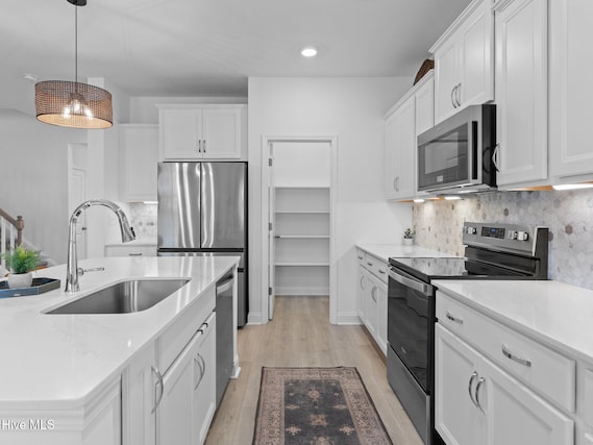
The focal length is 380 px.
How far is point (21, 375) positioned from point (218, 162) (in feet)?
11.7

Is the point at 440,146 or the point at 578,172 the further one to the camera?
the point at 440,146

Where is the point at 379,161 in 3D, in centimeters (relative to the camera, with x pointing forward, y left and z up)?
(422, -92, 68)

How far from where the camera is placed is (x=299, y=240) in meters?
5.68

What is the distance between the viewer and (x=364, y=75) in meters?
4.14

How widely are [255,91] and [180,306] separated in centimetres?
330

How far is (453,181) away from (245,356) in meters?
2.16

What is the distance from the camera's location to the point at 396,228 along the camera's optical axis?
167 inches

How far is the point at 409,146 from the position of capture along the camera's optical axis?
11.2 feet

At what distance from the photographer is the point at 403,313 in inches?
91.2

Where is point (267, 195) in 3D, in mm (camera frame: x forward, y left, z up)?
(4192, 320, 297)

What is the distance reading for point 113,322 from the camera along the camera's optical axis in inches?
44.9

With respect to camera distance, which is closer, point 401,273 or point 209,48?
point 401,273

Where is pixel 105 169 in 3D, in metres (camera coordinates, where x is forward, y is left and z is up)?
(4.23, 2.12, 0.59)

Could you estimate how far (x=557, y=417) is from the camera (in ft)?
3.50

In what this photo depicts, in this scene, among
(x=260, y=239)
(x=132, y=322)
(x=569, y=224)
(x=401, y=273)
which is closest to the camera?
(x=132, y=322)

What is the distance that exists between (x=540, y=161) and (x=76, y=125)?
2.80 meters

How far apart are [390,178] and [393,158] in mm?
221

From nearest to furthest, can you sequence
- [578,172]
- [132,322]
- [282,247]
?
[132,322], [578,172], [282,247]

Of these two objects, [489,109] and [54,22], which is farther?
[54,22]

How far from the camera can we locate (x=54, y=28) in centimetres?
312

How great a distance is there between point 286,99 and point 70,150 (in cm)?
396

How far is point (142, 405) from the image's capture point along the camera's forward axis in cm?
105
